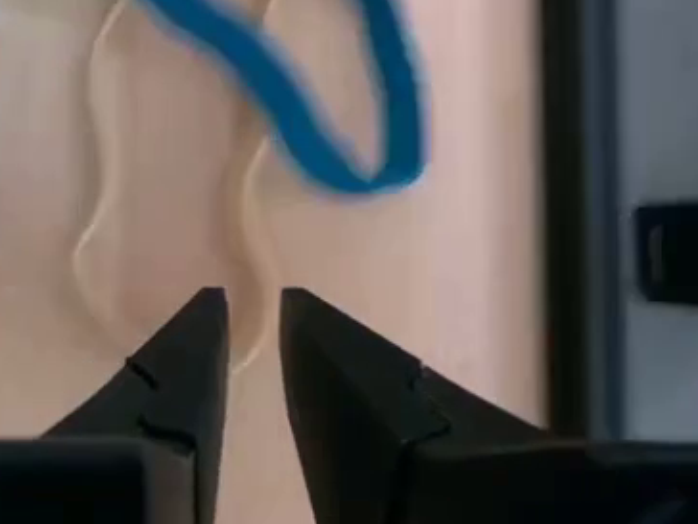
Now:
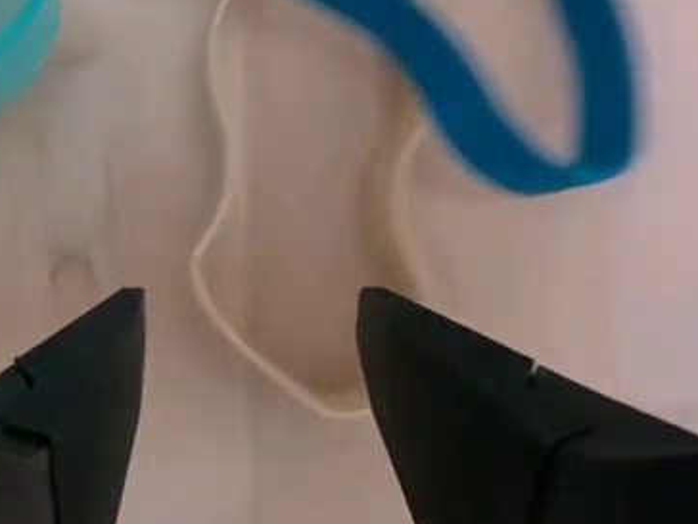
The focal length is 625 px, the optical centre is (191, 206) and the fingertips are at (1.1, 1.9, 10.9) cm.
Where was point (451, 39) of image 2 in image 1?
[291, 68]
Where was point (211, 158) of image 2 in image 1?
[91, 163]
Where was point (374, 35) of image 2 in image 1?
[231, 62]
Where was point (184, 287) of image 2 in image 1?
[65, 279]
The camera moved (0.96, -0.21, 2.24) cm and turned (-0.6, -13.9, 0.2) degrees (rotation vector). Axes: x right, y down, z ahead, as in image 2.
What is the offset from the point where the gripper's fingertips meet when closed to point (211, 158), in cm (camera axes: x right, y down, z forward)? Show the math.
Match in image 1: (91, 163)
Lens distortion: small
Without the rotation = (91, 163) rotated by (0.6, 13.9, -0.2) degrees = (243, 157)
Shift in x = 243 - 211 = 32 px
Pixels from centre = 243 - 191 = 52 px
Depth = (focal length × move right - pixels from centre × move ahead) / shift = (625 × 0.96 - 52 × 2.24) / 32 = (600 - 116.48) / 32 = 483.52 / 32 = 15.1 cm
Right of the camera = (x - centre x) × depth / focal length = (211 - 191) × 15.1 / 625 = 0.5 cm
Down from the camera = (y - centre y) × depth / focal length = (158 - 206) × 15.1 / 625 = -1.2 cm
Offset = (right, down, depth) - fingertips = (0.5, -1.2, 15.1) - (1.1, 1.9, 10.9) = (-0.6, -3.1, 4.2) cm
Is that point where the fingertips would close? no
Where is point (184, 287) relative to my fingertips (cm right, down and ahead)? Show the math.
Match in image 1: (65, 279)
Lens distortion: small
Without the rotation = (65, 279) rotated by (0.6, 13.9, -0.2) degrees = (219, 271)
Shift in x = 219 - 184 = 35 px
Pixels from centre = 219 - 191 = 28 px
Depth = (focal length × move right - pixels from centre × move ahead) / shift = (625 × 0.96 - 28 × 2.24) / 35 = (600 - 62.72) / 35 = 537.28 / 35 = 15.4 cm
Right of the camera = (x - centre x) × depth / focal length = (184 - 191) × 15.4 / 625 = -0.2 cm
Down from the camera = (y - centre y) × depth / focal length = (287 - 206) × 15.4 / 625 = 2.0 cm
Offset = (right, down, depth) - fingertips = (-0.2, 2.0, 15.4) - (1.1, 1.9, 10.9) = (-1.3, 0.1, 4.5) cm
Is that point where the fingertips would close? no
